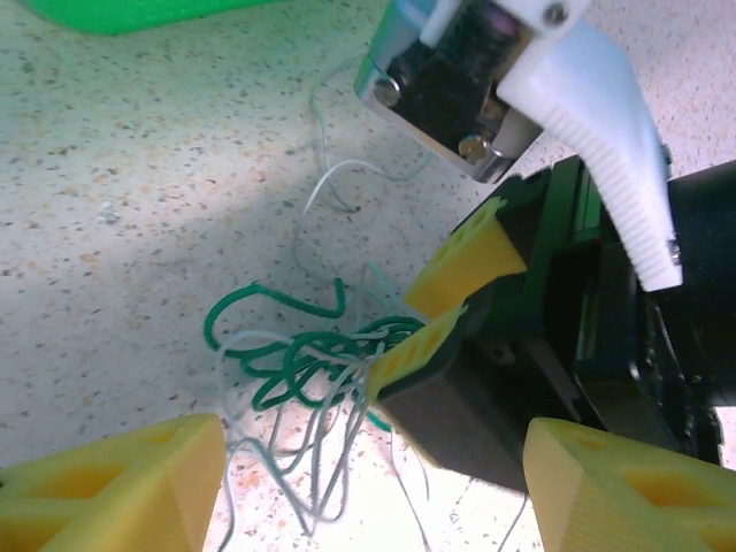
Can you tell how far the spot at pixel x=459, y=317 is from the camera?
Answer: 11.3 centimetres.
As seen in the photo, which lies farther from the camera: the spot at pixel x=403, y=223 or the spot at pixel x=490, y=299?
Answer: The spot at pixel x=403, y=223.
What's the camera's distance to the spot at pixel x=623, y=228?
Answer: 8.5 centimetres.
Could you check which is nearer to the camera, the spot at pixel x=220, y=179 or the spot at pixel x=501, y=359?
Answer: The spot at pixel x=501, y=359.
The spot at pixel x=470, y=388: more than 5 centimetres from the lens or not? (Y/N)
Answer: Y.
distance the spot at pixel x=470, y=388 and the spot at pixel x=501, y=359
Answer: 1.1 centimetres.
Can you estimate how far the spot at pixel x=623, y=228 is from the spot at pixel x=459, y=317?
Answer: 4.3 centimetres.
